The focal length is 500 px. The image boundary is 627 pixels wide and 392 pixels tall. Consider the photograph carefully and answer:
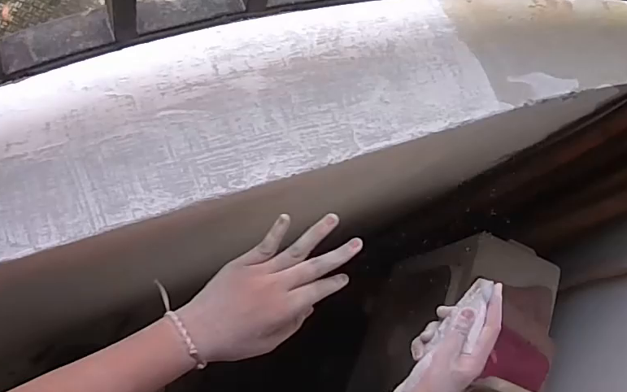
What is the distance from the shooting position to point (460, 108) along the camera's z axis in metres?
0.531

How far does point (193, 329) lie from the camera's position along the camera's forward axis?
16.14 inches

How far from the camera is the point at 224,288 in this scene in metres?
0.435

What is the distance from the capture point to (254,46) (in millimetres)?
480

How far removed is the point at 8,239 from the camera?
1.181 ft

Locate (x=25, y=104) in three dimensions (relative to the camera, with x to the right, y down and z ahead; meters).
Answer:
(-0.261, -0.078, 0.395)

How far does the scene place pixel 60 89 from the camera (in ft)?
1.342

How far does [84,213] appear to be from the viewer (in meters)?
0.385

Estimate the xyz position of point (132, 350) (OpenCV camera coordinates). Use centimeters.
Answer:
(-14.7, 13.2, 38.2)

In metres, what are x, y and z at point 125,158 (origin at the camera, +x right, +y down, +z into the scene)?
(-0.162, -0.030, 0.410)

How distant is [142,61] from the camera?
44.2cm

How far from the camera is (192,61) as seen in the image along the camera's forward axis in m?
0.456
